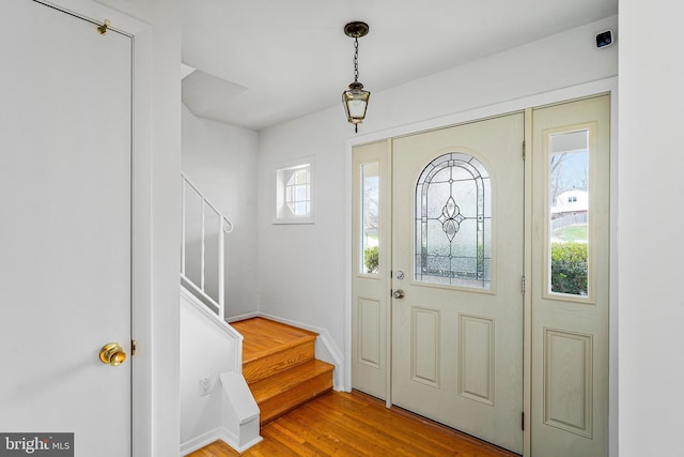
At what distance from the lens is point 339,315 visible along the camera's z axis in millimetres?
3047

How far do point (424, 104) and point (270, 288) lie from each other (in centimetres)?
250

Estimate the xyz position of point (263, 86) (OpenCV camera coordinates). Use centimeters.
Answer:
(-64, -116, 271)

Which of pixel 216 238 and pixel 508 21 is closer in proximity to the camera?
pixel 508 21

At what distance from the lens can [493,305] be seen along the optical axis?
7.24 feet

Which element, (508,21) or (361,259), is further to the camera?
(361,259)

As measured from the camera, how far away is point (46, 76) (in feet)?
3.32

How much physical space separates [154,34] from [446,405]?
2.70 m

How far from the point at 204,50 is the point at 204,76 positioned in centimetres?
66

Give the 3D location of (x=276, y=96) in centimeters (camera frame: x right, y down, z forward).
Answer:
(-58, -116, 292)

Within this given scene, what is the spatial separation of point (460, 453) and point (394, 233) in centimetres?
152

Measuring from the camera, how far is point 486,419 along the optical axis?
2.20 m

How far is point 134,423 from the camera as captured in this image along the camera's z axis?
1.19m

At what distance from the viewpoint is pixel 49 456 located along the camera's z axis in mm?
1003

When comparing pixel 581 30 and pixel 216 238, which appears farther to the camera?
pixel 216 238

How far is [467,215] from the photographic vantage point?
233 centimetres

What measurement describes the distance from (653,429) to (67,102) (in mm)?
1475

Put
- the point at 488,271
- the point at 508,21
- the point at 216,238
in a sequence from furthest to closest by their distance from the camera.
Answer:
the point at 216,238 → the point at 488,271 → the point at 508,21

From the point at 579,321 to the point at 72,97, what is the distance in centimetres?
255

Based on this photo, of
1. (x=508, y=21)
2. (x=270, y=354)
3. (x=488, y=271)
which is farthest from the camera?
(x=270, y=354)

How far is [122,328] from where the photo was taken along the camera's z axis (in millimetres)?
1172

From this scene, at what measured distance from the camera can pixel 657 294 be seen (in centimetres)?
25

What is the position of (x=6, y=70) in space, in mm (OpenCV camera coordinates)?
(-950, -448, 942)
